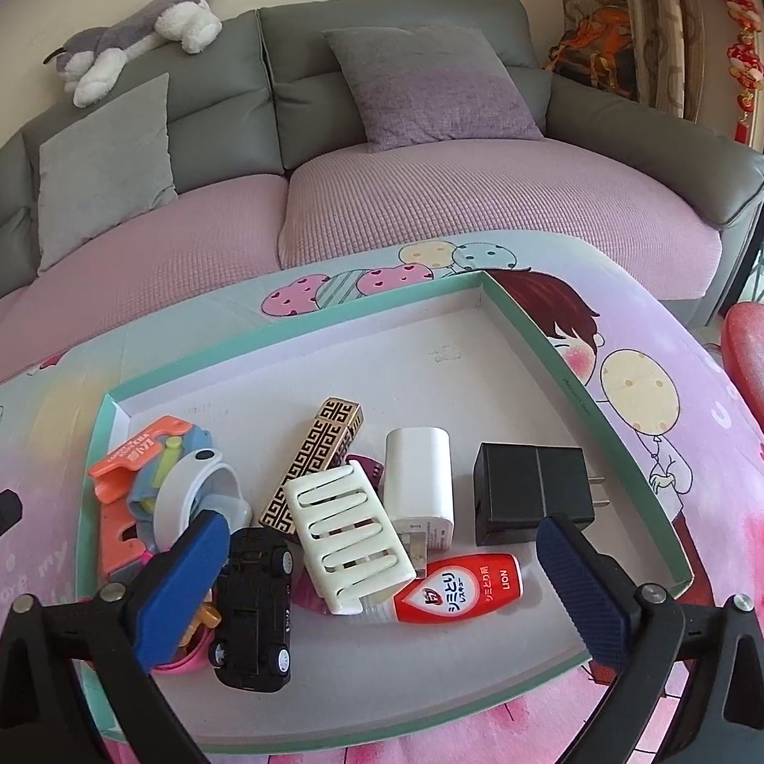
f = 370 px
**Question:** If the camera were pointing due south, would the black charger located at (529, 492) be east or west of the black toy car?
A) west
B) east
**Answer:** A) west

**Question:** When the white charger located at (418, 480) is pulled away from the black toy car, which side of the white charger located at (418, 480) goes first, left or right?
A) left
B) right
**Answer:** B) right

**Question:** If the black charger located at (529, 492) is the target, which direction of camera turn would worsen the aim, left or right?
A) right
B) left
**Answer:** B) left

